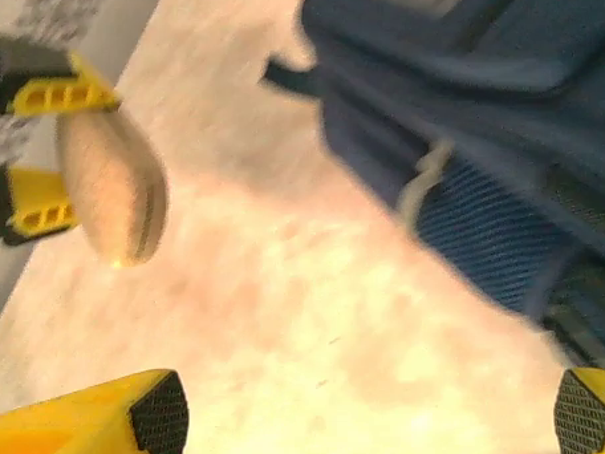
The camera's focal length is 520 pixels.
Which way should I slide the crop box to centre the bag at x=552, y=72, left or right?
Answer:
Right.
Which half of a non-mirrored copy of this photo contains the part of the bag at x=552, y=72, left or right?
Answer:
Right.
